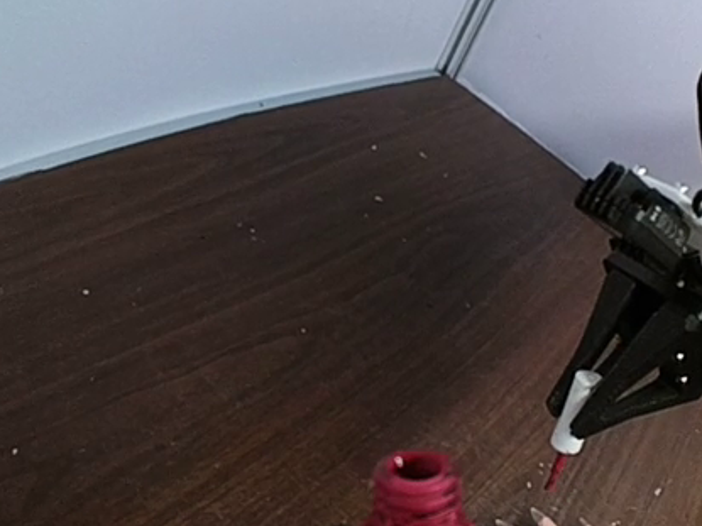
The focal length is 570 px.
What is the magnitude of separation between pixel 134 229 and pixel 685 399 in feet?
1.282

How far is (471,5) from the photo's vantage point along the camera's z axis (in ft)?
2.532

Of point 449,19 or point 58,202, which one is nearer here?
point 58,202

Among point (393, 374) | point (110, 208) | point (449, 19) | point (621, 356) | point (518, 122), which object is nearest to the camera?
point (621, 356)

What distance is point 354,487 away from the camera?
1.075ft

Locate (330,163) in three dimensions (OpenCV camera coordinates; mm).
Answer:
(-21, -98, 556)

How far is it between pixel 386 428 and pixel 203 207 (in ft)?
0.757

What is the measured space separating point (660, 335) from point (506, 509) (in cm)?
17.2

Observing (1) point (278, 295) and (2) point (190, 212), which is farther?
(2) point (190, 212)

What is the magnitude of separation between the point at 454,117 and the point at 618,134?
23.6 centimetres

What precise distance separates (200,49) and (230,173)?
0.415 feet

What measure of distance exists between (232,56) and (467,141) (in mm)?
303

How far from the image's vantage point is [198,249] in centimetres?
42.5

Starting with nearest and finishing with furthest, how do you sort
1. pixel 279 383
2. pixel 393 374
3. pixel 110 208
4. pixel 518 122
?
1. pixel 279 383
2. pixel 393 374
3. pixel 110 208
4. pixel 518 122

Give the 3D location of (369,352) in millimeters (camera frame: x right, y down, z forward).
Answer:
(13, 64, 405)

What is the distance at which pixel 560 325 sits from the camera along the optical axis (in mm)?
490

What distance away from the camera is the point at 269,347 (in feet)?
1.257

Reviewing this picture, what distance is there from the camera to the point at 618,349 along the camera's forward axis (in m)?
0.263

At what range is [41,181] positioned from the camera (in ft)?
1.375

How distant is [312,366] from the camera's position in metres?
0.382

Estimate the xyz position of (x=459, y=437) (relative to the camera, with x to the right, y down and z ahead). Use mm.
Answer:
(73, 120, 375)

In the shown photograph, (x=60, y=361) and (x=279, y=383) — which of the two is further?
(x=279, y=383)

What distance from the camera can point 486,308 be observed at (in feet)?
1.563
